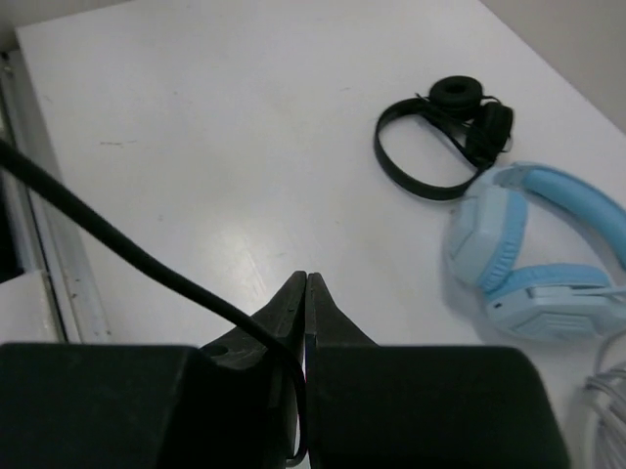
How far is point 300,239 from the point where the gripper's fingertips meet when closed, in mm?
276

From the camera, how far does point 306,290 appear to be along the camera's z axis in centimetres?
12.1

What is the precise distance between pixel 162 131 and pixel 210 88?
0.303 feet

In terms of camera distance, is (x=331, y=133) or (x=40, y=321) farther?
(x=331, y=133)

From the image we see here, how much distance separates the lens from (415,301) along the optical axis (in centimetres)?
40.2

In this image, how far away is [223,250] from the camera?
41.2cm

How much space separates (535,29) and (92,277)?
2.292 feet

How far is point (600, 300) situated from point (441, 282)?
141mm

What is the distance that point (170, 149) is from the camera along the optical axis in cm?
46.7

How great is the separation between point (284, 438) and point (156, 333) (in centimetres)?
33.5

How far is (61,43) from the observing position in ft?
1.753

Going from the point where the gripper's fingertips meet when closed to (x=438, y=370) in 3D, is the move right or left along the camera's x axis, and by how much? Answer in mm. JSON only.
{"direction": "right", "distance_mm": 16}

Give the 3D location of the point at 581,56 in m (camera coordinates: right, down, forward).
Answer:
(0.372, -0.252, 0.544)

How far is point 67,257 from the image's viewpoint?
0.399 metres

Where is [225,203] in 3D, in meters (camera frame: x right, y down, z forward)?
(-0.110, -0.032, 0.439)

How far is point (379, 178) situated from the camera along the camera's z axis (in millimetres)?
469

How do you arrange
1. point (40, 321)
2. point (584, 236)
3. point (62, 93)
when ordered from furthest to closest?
point (62, 93), point (584, 236), point (40, 321)

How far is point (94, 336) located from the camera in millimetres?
365

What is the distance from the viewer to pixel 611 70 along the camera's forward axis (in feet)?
1.700

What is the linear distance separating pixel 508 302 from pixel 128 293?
0.363 m

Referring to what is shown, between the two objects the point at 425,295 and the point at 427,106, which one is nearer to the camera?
the point at 425,295

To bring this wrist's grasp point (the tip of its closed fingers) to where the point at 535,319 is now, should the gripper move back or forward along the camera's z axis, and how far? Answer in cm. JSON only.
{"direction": "forward", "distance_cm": 18.1}

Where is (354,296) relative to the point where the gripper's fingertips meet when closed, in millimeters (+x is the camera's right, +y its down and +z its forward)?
(40, 48, 251)

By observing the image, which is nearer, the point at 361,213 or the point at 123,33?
the point at 361,213

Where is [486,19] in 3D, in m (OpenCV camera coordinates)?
(0.274, -0.353, 0.631)

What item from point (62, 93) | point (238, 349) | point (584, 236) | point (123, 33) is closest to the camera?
point (238, 349)

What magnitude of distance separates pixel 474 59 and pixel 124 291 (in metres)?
0.577
